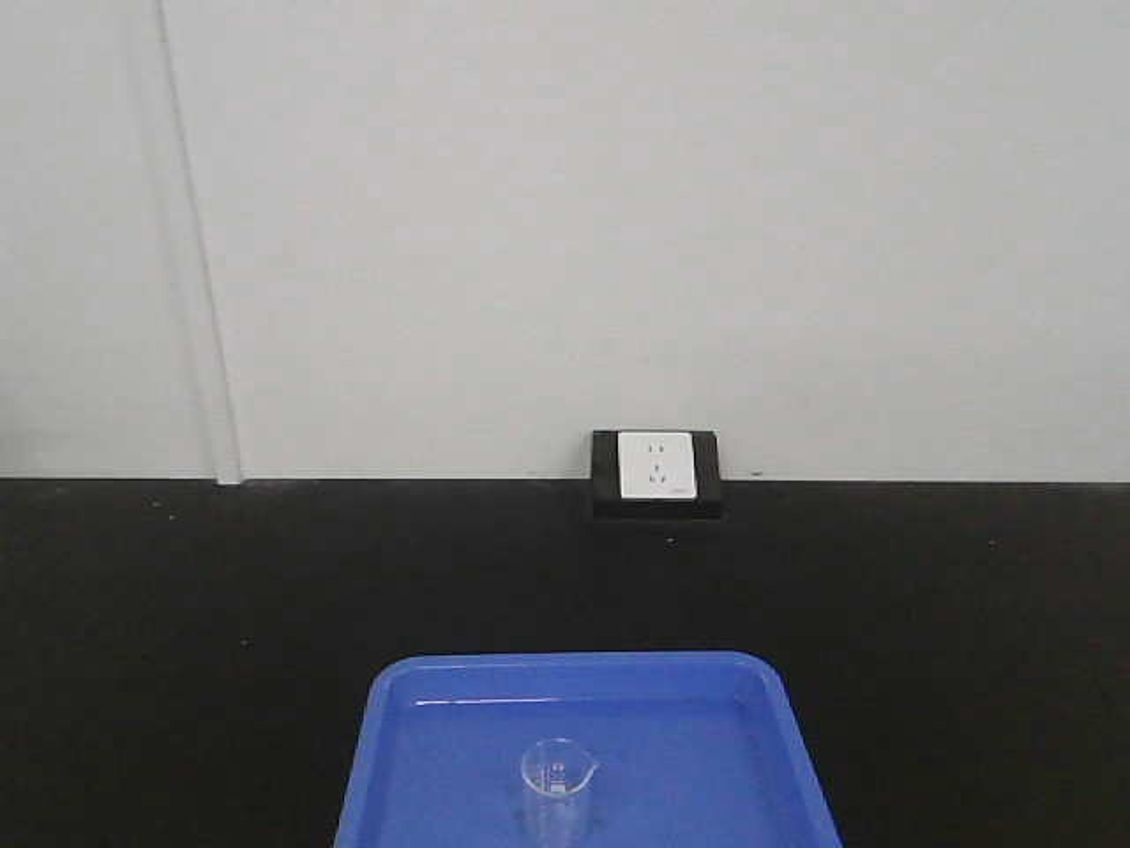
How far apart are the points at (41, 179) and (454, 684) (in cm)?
68.3
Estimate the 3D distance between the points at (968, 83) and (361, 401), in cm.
73.4
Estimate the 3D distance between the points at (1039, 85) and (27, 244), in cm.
106.9
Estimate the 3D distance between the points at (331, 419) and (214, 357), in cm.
14.7
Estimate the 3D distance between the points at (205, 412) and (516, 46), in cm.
54.9
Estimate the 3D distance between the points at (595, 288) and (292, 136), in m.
0.355
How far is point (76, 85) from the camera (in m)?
0.875
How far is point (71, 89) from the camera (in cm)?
87.6
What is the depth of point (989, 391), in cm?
101.6
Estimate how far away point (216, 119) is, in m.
0.893
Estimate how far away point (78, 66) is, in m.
0.866
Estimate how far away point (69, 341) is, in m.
0.990
